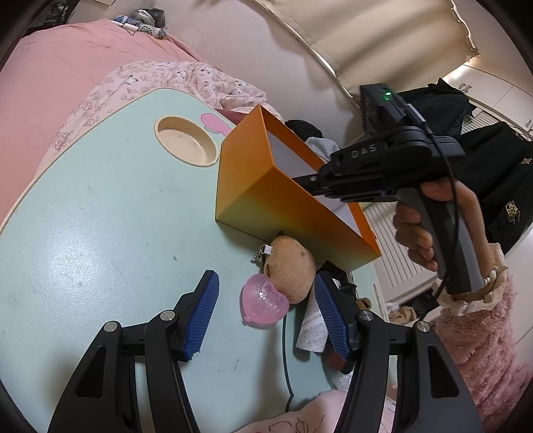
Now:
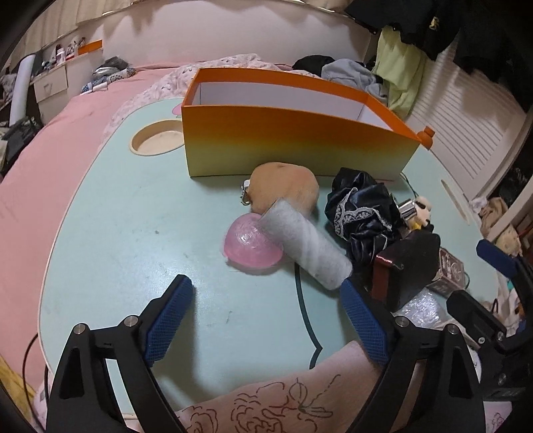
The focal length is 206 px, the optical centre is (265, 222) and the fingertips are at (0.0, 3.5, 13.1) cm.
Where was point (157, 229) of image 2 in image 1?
[175, 255]
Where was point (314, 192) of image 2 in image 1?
[312, 280]
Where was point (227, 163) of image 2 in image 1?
[253, 222]
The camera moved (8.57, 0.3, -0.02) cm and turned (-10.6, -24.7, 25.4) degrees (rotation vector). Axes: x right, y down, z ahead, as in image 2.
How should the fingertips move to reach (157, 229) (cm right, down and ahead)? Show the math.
Same point in image 1: (175, 255)
Lens distortion: large, but it mostly cancels out here
Corrected for the turn = (175, 255) rotated by (10.6, 24.7, -25.4) degrees = (280, 230)
Shift in x = 280 - 157 = 123 px
Pixels from centre = 280 - 265 = 15 px
Depth = (focal length * move right - pixels from centre * move ahead) / shift = (206 * 8.57 - 15 * (-0.02)) / 123 = (1765.42 - (-0.3)) / 123 = 1765.72 / 123 = 14.4 cm
Right of the camera: about -8.4 cm
Down from the camera: about 0.5 cm
Offset = (right, down, depth) - fingertips = (-8.4, 0.5, 14.4) - (0.0, 3.5, 13.1) = (-8.4, -3.0, 1.3) cm
Would the fingertips close on that exact spot? no
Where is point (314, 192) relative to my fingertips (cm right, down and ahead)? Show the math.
Same point in image 1: (312, 280)
Lens distortion: small
Corrected for the turn = (312, 280) rotated by (10.6, 24.7, -25.4) degrees = (436, 197)
Shift in x = 436 - 314 = 122 px
Pixels from centre = 436 - 265 = 171 px
Depth = (focal length * move right - pixels from centre * move ahead) / shift = (206 * 8.57 - 171 * (-0.02)) / 122 = (1765.42 - (-3.42)) / 122 = 1768.84 / 122 = 14.5 cm
Right of the camera: about 3.6 cm
Down from the camera: about -2.2 cm
Offset = (right, down, depth) - fingertips = (3.6, -2.2, 14.5) - (0.0, 3.5, 13.1) = (3.6, -5.7, 1.4) cm
Would the fingertips close on that exact spot? no
